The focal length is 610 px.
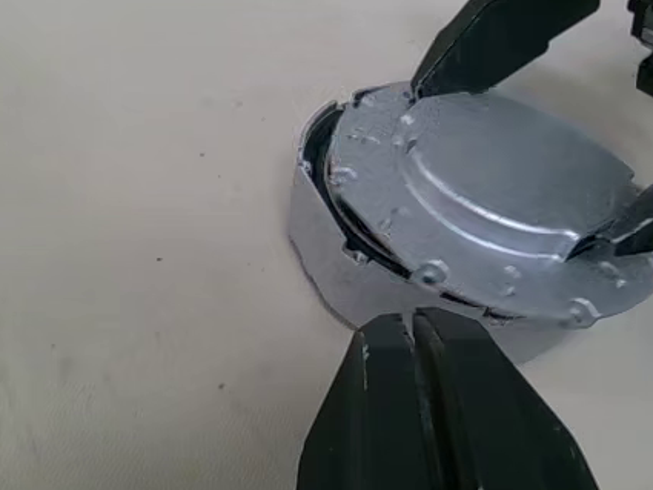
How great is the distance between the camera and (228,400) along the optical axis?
0.446 feet

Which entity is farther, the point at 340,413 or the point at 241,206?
the point at 241,206

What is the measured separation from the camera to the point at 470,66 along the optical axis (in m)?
0.178

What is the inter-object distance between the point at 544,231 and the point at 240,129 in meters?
0.104

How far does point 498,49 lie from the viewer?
0.180 meters

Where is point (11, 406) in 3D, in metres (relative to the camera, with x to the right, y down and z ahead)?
(-0.066, 0.034, 0.128)

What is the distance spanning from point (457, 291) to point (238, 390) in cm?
5.4

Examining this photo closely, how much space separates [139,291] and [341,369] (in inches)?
3.36

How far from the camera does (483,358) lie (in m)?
0.075

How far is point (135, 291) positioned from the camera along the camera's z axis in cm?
15.2

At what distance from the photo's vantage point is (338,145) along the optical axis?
0.505 feet

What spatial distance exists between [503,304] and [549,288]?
0.014 m

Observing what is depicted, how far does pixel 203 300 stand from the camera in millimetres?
153

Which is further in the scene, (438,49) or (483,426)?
(438,49)

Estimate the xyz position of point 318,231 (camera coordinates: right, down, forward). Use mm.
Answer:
(-2, -3, 150)

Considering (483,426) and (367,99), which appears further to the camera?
(367,99)

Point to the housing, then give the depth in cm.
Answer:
(334, 268), 14.7 cm

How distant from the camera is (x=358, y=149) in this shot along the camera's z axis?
0.155 meters
